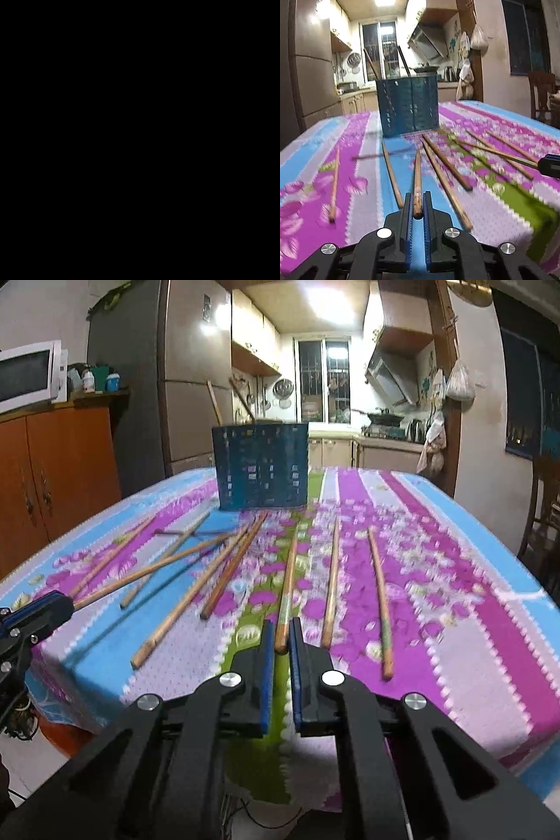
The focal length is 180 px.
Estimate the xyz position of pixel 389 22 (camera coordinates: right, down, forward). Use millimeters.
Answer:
(-645, -2533, 3280)

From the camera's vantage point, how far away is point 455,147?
0.346 m

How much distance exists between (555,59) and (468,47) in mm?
1338

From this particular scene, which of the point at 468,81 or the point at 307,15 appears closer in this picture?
the point at 307,15

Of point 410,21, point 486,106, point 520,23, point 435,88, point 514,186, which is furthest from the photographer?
point 410,21

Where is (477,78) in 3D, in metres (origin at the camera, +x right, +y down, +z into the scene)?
(0.563, -0.599, 1.637)

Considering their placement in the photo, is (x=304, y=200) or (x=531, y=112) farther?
(x=531, y=112)

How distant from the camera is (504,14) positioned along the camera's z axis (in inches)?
58.34

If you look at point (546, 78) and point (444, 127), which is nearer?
point (444, 127)

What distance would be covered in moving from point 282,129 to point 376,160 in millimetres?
890

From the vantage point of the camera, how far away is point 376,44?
11.157 ft

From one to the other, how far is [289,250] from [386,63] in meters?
3.927

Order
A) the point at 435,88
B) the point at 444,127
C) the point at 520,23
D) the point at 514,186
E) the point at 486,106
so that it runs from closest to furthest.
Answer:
the point at 514,186
the point at 435,88
the point at 444,127
the point at 486,106
the point at 520,23

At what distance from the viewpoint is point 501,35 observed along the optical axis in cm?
151.6

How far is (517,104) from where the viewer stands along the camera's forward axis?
5.825 ft

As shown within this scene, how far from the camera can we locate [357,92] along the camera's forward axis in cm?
286.7

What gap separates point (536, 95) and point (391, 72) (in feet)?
9.500

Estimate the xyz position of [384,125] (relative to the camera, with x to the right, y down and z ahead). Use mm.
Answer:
(-85, -35, 428)

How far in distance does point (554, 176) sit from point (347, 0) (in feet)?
10.569

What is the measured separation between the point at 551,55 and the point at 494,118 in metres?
2.225

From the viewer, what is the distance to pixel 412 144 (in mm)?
379

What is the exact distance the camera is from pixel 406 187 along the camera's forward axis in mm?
235

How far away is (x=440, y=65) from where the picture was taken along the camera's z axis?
2.607 metres
